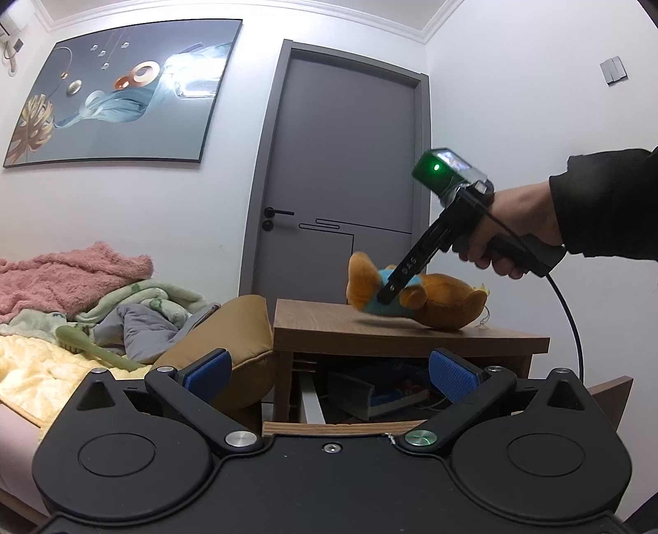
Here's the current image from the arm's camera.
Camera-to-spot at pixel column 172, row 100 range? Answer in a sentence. By my estimate, the spot at pixel column 172, row 100 is 123 cm from the camera.
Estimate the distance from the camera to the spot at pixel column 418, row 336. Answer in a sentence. The spot at pixel column 418, row 336 appears at a camera distance of 34 cm.
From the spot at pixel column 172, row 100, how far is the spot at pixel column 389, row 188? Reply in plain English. Straight-line distance, the spot at pixel column 172, row 100 to the spot at pixel column 389, row 188: 126 cm.
